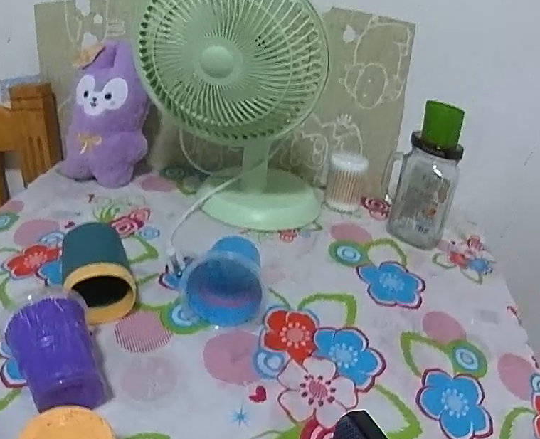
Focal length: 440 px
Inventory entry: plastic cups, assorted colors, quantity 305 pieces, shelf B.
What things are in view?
Fan, plush toy, cups, glass jar, container of sticks, floral tablecloth

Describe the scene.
A table with a colorful floral cloth stands against a pale wall. A fan and a plush toy sit toward the back, near a clear glass jar and a small container of sticks. Several colorful cups lie or stand closer to the camera.

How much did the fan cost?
Can't tell from the photo.

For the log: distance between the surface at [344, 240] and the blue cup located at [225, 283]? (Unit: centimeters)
19.1 cm

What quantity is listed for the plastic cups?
305 pieces

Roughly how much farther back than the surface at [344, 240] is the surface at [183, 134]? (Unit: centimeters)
13.8 cm

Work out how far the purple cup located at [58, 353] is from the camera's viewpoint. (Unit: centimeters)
26.4 cm

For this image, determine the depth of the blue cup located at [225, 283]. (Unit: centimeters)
44.1 cm

